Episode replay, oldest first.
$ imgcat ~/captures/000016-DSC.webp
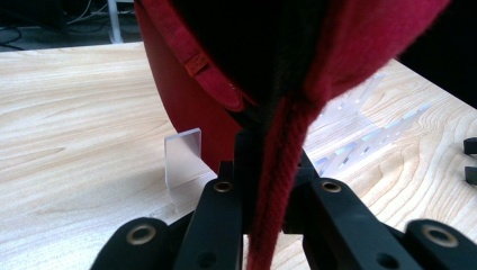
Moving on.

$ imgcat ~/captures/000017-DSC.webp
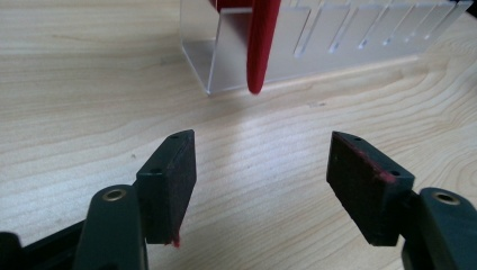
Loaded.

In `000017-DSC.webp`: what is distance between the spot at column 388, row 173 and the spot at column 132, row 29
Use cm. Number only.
22.0
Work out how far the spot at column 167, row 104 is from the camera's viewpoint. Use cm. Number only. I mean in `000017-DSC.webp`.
17.2
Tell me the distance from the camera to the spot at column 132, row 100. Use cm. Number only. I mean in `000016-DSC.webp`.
28.0
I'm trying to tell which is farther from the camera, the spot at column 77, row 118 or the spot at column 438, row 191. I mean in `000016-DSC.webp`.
spot at column 438, row 191
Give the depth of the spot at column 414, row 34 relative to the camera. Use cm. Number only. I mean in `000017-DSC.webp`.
25.6
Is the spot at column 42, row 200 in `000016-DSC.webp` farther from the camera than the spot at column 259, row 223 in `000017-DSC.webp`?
yes
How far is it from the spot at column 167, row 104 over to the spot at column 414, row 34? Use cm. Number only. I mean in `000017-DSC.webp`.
26.7
